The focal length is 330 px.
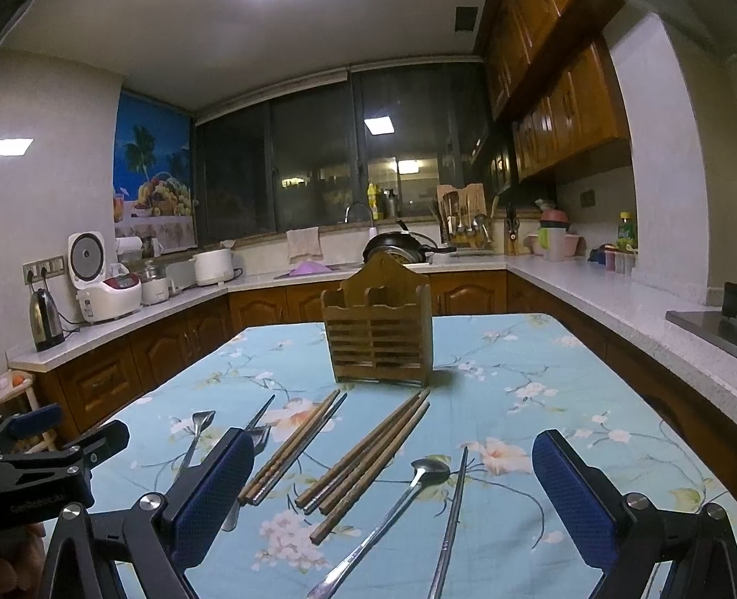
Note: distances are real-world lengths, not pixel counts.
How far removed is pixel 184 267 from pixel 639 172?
2.337 metres

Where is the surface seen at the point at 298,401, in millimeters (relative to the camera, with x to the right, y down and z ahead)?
(-97, 138, 436)

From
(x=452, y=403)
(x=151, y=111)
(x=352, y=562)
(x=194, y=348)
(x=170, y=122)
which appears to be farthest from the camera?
(x=170, y=122)

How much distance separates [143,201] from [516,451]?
239.2 centimetres

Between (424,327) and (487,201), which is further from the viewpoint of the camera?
(487,201)

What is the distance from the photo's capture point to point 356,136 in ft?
6.915

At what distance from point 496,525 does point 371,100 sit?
7.984 ft

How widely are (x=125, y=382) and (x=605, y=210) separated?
7.186ft

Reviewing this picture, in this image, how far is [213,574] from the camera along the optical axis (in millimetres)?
160

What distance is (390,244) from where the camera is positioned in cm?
161.0

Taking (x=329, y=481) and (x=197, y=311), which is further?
(x=197, y=311)

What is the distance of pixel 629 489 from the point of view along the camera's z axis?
177 mm

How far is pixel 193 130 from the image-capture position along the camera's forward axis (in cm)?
223.1

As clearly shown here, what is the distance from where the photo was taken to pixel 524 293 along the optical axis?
1142mm

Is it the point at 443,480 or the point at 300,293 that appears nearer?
the point at 443,480

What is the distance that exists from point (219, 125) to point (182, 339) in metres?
1.889

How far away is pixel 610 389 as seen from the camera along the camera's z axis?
0.339 meters

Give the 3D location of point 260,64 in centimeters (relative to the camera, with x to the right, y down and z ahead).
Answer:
(-76.4, -162.6, 177.4)

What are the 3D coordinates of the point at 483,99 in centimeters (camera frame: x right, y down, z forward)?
(75.0, -140.4, 189.9)

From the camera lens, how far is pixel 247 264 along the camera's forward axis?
2.233m

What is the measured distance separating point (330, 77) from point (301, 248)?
1.288 meters

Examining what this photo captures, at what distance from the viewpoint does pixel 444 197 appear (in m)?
1.751

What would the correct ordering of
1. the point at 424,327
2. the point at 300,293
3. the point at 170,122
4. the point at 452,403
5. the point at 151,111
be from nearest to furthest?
the point at 452,403, the point at 424,327, the point at 300,293, the point at 151,111, the point at 170,122
